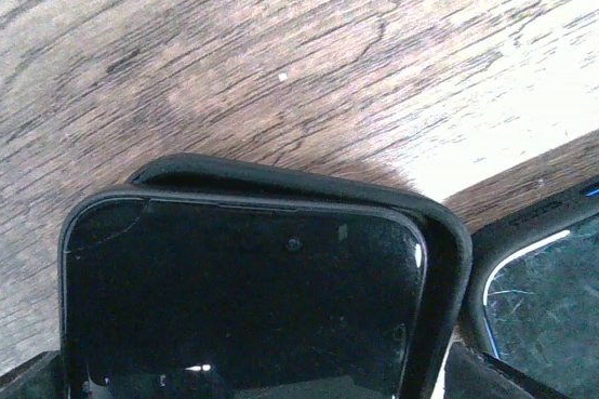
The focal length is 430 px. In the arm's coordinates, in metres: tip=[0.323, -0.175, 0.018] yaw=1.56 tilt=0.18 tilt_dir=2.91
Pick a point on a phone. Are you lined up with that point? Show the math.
Phone: at (237, 329)
Spot straight below the gripper: (260, 374)
Offset right in the picture: about -0.005 m
Offset up in the picture: about 0.014 m
Picture right, in the arm's axes = (cos(yaw), sin(yaw)) = (cos(1.56), sin(1.56)) = (0.011, 1.000)
Picture up, in the arm's axes = (-sin(yaw), cos(yaw)) = (-1.000, 0.011)
Move = offset right * picture right + offset up * picture up = -0.005 * (0.011, 1.000) + 0.014 * (-1.000, 0.011) = (-0.014, -0.005) m
Goal = tip + move = (0.323, -0.175) + (-0.014, -0.005) = (0.309, -0.180) m
Length of the move = sqrt((-0.014)^2 + (-0.005)^2) = 0.015 m
Lined up (within 0.02 m)? 0.015 < 0.02, so yes
